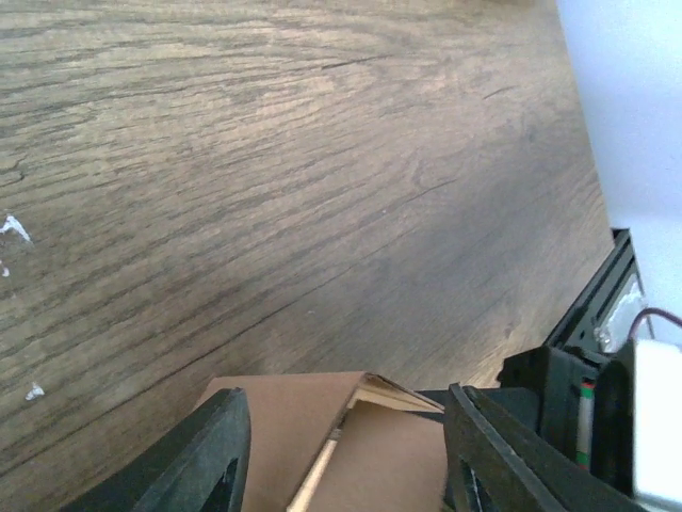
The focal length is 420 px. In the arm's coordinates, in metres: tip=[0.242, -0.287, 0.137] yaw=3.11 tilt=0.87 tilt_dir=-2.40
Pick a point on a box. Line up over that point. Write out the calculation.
Box: at (309, 442)
Going straight down, the gripper lands at: (169, 363)
Gap right in the image: about -0.001 m
Gap up in the image: about -0.010 m
Image right, in the arm's axes = (cos(yaw), sin(yaw)) = (cos(3.11), sin(3.11)) = (-1.000, 0.032)
Image up, in the arm's axes = (-sin(yaw), cos(yaw)) = (-0.032, -1.000)
Move = gap right * image right + gap up * image up = -0.001 * (-1.000, 0.032) + (-0.010) * (-0.032, -1.000) = (0.001, 0.010) m
New position = tip + move = (0.242, -0.287) + (0.001, 0.010) = (0.243, -0.277) m
Distance to move = sqrt(0.001^2 + 0.010^2) = 0.010 m
Lined up before the move (within 0.02 m)? 0.010 < 0.02, so yes
